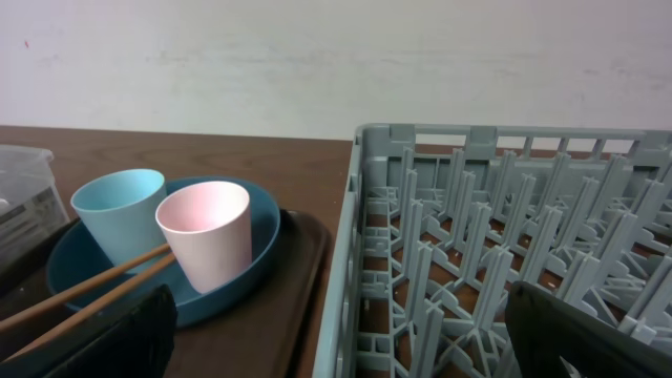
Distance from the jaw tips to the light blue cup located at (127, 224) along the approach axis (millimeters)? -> around 174 mm
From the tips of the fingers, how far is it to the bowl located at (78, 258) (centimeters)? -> around 31.4 cm
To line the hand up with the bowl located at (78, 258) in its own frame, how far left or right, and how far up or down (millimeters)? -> 232 mm left, 115 mm down
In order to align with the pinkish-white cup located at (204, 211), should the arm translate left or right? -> left
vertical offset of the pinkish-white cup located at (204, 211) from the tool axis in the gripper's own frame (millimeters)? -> 78 mm down
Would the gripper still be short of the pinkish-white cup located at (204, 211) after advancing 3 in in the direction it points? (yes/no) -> yes
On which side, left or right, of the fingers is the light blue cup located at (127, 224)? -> left
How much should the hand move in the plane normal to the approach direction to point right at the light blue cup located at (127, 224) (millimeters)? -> 175 mm left, 76 mm down
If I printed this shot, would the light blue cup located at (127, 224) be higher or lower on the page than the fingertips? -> higher
